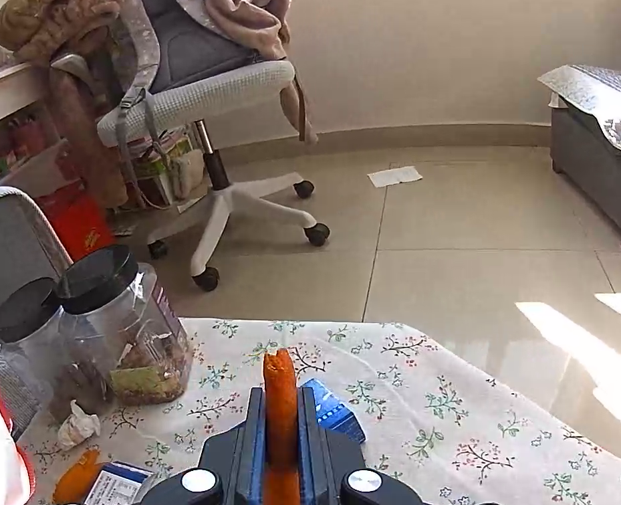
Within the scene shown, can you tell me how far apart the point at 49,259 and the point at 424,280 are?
744 millimetres

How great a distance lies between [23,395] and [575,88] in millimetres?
1399

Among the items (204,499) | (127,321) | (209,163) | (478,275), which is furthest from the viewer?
(209,163)

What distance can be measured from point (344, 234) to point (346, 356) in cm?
73.1

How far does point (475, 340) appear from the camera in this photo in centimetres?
72.8

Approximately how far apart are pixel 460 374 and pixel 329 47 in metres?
1.424

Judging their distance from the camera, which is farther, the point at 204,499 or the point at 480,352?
the point at 480,352

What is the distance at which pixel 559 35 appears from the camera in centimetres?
118.2

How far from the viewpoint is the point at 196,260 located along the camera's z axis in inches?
40.14

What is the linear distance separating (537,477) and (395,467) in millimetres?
123

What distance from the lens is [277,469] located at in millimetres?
99

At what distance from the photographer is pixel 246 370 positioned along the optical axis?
0.430 meters

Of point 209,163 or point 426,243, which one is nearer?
point 426,243

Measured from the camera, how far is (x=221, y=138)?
1.806 m

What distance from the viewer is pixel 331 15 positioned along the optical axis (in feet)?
4.572

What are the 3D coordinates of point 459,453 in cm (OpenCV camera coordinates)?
(13.3, 17.0, 31.2)

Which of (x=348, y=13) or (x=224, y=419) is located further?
(x=348, y=13)

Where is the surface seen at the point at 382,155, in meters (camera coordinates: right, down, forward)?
(0.276, -0.376, 1.550)

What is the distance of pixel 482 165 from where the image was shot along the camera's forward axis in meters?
1.349

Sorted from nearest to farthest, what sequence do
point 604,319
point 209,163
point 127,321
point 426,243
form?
point 127,321
point 604,319
point 426,243
point 209,163

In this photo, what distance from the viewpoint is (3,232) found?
0.431 metres

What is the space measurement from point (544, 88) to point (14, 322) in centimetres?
170.9

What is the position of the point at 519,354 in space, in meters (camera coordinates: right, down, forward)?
(0.388, 0.176, 0.675)
